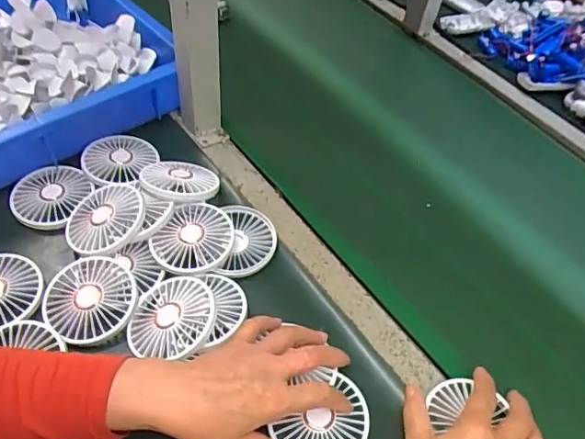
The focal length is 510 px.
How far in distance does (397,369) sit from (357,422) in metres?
0.07

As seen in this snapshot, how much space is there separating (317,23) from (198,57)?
0.67m

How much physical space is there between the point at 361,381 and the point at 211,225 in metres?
0.23

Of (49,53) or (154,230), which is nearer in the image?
(154,230)

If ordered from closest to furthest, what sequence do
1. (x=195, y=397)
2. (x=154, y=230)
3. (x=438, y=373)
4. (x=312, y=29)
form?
1. (x=195, y=397)
2. (x=438, y=373)
3. (x=154, y=230)
4. (x=312, y=29)

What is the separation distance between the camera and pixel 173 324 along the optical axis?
0.47 meters

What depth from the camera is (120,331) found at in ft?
1.60

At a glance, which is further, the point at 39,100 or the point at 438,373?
the point at 39,100

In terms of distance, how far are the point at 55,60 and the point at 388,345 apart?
49.4 cm

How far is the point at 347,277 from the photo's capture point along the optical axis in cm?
55.3

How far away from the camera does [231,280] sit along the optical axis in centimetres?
52.1

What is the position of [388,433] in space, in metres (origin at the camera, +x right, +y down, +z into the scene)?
(0.083, 0.187, 0.443)

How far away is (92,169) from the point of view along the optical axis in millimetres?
603

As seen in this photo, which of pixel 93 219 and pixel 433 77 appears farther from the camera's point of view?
pixel 433 77

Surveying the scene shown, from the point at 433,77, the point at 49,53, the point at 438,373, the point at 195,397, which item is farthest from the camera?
the point at 433,77

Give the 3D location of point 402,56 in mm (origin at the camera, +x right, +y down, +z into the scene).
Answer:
(216, -320, 1007)

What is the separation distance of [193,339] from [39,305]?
0.16 metres

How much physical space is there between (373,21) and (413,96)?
0.558 feet

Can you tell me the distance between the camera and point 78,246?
0.52 m

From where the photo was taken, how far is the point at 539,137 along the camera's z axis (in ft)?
2.63

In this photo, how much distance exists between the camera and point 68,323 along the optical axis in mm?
482

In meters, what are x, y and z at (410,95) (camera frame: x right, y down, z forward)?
(0.245, -0.258, 1.062)

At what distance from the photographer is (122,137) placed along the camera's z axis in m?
0.62
